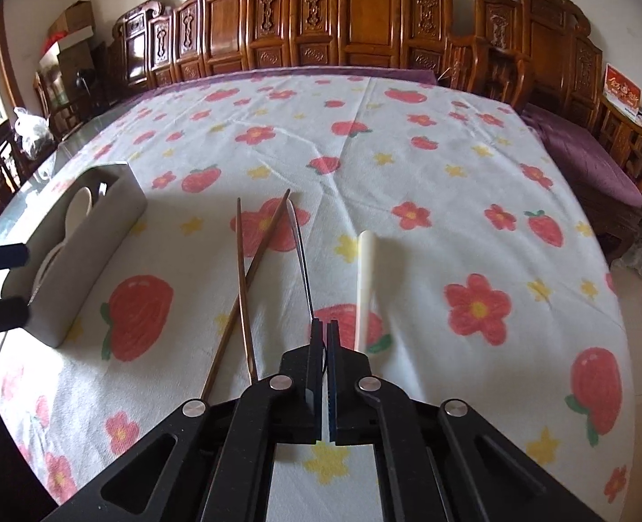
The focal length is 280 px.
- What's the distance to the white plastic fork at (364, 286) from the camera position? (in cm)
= 18.9
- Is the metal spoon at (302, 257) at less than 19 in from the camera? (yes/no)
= Yes.
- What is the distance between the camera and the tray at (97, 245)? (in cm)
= 20.4
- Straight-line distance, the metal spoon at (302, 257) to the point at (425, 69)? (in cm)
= 115.3
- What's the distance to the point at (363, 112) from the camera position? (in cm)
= 37.1
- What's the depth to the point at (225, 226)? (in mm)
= 236
